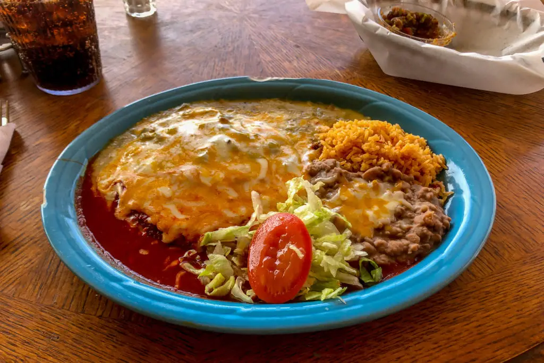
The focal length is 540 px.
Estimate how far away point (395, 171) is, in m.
0.437
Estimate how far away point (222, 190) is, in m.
0.419
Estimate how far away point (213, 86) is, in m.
0.532
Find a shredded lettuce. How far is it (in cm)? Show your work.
Pixel: (322, 254)
Endpoints: (181, 264), (361, 244)
Apparent size = √((361 - 181)² + (264 - 244)²) = 181 px
True size ≈ 12.7 cm
Distance from the camera = focal length × true size / apparent size = 540 × 12.7 / 181 = 37.9 cm
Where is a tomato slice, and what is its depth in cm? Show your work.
Pixel: (279, 258)
Endpoints: (271, 303), (288, 212)
Apparent size = √((288 - 271)² + (303 - 212)²) = 93 px
True size ≈ 6.0 cm
Distance from the camera = focal length × true size / apparent size = 540 × 6.0 / 93 = 34.8 cm
